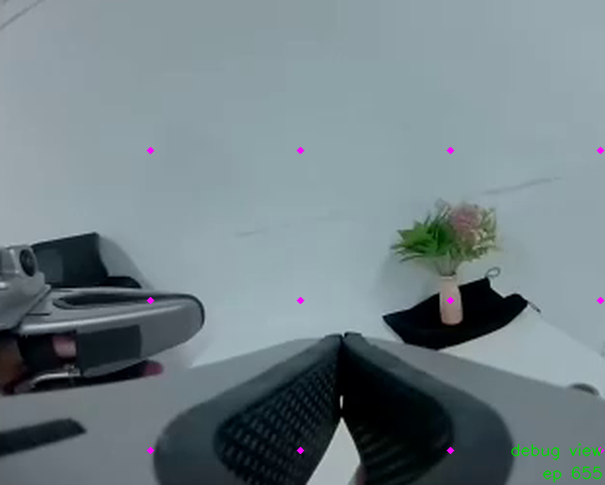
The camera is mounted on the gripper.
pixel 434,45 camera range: 67.0 cm
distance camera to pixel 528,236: 74.4 cm
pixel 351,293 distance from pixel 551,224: 66.8 cm
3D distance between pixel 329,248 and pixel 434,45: 66.8 cm
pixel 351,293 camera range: 83.4 cm
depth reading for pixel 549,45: 61.4 cm
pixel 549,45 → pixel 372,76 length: 63.8 cm
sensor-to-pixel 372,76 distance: 71.1 cm
